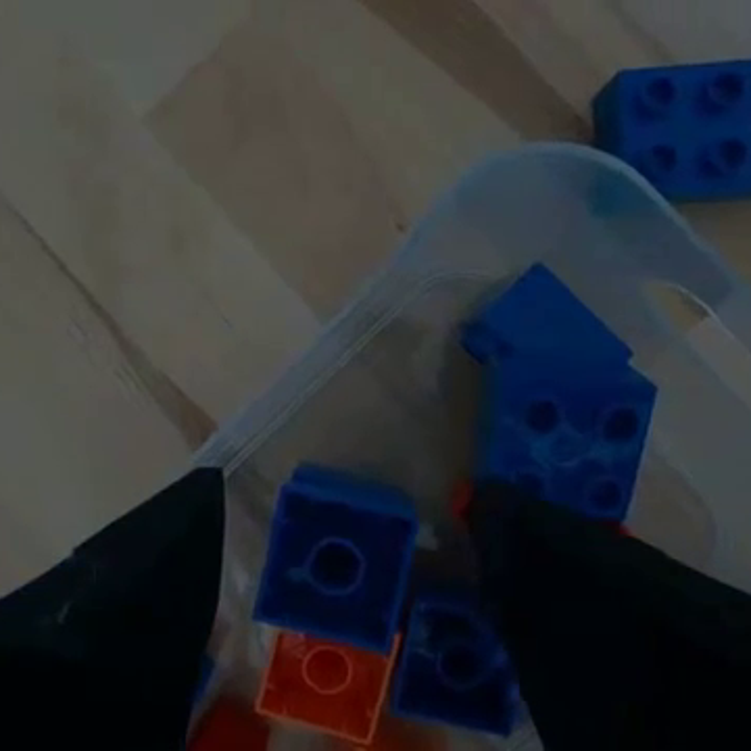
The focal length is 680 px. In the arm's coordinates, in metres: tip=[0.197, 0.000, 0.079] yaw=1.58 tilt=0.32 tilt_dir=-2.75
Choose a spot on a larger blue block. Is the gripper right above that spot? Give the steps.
Larger blue block: pixel (737, 128)
Where the gripper would land: (365, 423)
Error right in the image: about 0.093 m
Error up in the image: about 0.078 m
Image right, in the arm's axes = (cos(yaw), sin(yaw)) = (cos(1.58), sin(1.58)) = (-0.009, 1.000)
Image up, in the arm's axes = (-sin(yaw), cos(yaw)) = (-1.000, -0.009)
Move = error right * image right + error up * image up = 0.093 * (-0.009, 1.000) + 0.078 * (-1.000, -0.009) = (-0.079, 0.092) m
Target = tip + move = (0.197, 0.000) + (-0.079, 0.092) = (0.118, 0.092) m
Distance to move = sqrt((-0.079)^2 + 0.092^2) = 0.121 m
Lined up (within 0.02 m)? 0.121 >= 0.02, so no
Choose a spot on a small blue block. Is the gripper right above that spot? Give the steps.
Small blue block: pixel (343, 520)
Where the gripper would land: (365, 423)
Error right in the image: about -0.004 m
Error up in the image: about -0.017 m
Image right, in the arm's axes = (cos(yaw), sin(yaw)) = (cos(1.58), sin(1.58)) = (-0.009, 1.000)
Image up, in the arm's axes = (-sin(yaw), cos(yaw)) = (-1.000, -0.009)
Move = error right * image right + error up * image up = -0.004 * (-0.009, 1.000) + (-0.017) * (-1.000, -0.009) = (0.017, -0.004) m
Target = tip + move = (0.197, 0.000) + (0.017, -0.004) = (0.214, -0.004) m
Distance to move = sqrt(0.017^2 + (-0.004)^2) = 0.017 m
Lined up (within 0.02 m)? 0.017 < 0.02, so yes
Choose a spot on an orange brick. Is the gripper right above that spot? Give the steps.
Orange brick: pixel (324, 679)
Where the gripper would land: (365, 423)
Error right in the image: about -0.009 m
Error up in the image: about -0.065 m
Image right, in the arm's axes = (cos(yaw), sin(yaw)) = (cos(1.58), sin(1.58)) = (-0.009, 1.000)
Image up, in the arm's axes = (-sin(yaw), cos(yaw)) = (-1.000, -0.009)
Move = error right * image right + error up * image up = -0.009 * (-0.009, 1.000) + (-0.065) * (-1.000, -0.009) = (0.065, -0.008) m
Target = tip + move = (0.197, 0.000) + (0.065, -0.008) = (0.262, -0.008) m
Distance to move = sqrt(0.065^2 + (-0.008)^2) = 0.065 m
Lined up (within 0.02 m)? 0.065 >= 0.02, so no
